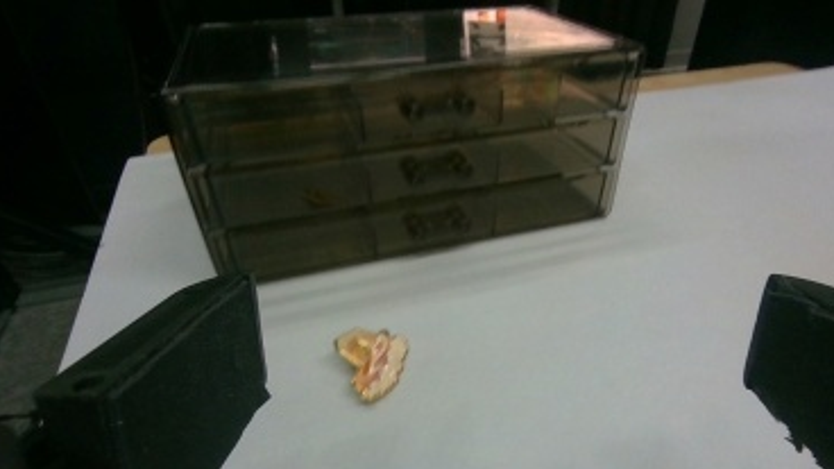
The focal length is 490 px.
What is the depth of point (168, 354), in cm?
6.4
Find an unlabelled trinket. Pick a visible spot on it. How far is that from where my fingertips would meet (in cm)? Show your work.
Where the fingertips would meet: pixel (499, 305), depth ≈ 11.4 cm
Unlabelled trinket: pixel (372, 363), depth ≈ 21.2 cm
Forward = object depth − fingertip depth = 21.2 − 11.4 = 9.8 cm
Right of the fingertips ≈ -4.6 cm
Down from the fingertips ≈ 3.2 cm
Total distance = √(forward² + right² + down²) = √(9.8² + (-4.6)² + 3.2²) = 11.3 cm
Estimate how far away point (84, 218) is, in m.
1.236
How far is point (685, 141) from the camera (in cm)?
42.3
